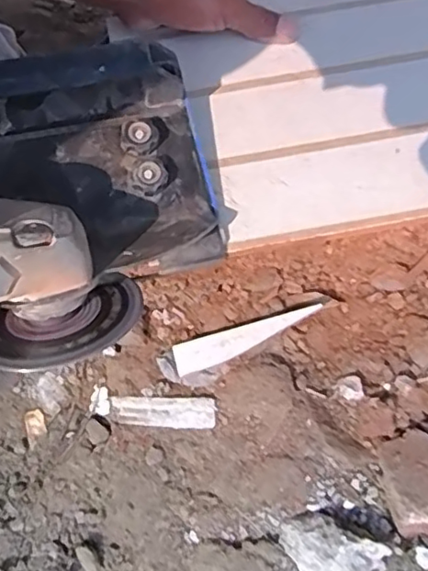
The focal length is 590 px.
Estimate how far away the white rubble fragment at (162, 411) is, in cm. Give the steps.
Edge pixels: (109, 412), (215, 414)
Real size ~ 7.6 cm
Size in pixels = sqrt((215 - 109)**2 + (414 - 412)**2) = 106 px
Distance from the camera = focal length * real size / size in pixels = 590 * 7.6 / 106 = 42.3 cm
